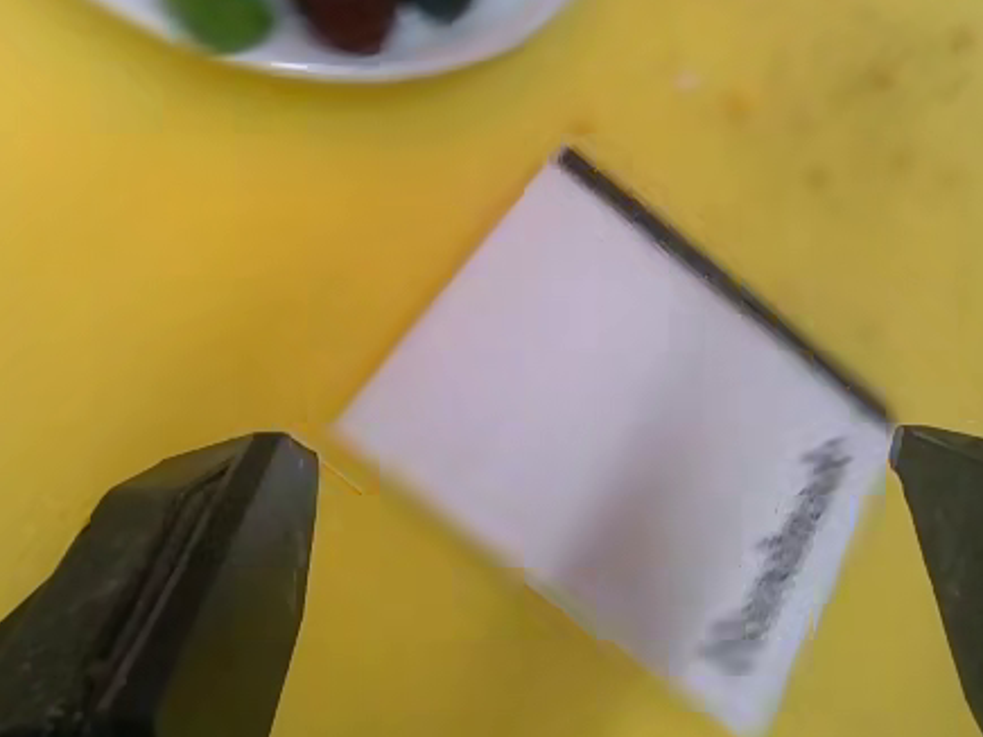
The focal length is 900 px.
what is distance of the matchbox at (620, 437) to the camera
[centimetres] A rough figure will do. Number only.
16
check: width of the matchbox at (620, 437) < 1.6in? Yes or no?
No
